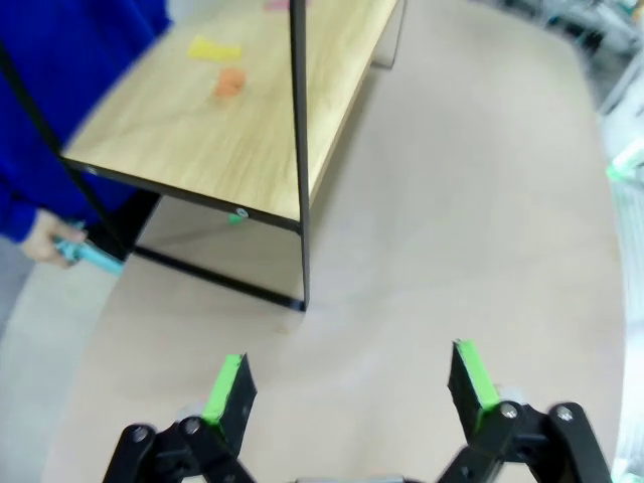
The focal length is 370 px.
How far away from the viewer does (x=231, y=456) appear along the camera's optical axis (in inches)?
3.46

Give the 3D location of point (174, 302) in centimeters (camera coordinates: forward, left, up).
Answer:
(34.3, 15.2, -5.5)

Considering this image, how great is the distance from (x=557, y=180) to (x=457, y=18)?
438mm

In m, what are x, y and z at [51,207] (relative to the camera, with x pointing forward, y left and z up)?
(0.474, 0.445, 0.065)

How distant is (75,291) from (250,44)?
1.450 m

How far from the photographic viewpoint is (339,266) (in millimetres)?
369

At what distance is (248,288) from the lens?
1.152 ft

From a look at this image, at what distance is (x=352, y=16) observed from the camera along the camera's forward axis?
311 mm

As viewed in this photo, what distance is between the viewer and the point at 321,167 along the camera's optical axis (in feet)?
0.735

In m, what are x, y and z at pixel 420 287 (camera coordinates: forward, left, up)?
(0.361, -0.095, -0.040)

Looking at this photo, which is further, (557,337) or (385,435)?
(557,337)

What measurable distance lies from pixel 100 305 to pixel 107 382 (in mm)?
1194

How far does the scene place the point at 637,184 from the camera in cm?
63.2

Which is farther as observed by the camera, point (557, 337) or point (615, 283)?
point (615, 283)

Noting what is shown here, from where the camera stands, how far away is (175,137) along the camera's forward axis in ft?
0.751

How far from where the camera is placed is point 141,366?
1.016 feet

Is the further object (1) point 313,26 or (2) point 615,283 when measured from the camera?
(2) point 615,283

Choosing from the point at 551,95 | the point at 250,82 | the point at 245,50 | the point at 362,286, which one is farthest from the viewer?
the point at 551,95

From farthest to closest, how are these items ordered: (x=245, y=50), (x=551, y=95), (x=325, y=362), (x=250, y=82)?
(x=551, y=95)
(x=325, y=362)
(x=245, y=50)
(x=250, y=82)

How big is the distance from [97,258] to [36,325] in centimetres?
103.9

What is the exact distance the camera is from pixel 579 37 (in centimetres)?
139.7

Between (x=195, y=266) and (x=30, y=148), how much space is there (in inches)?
12.03

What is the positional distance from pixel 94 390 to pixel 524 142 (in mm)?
626
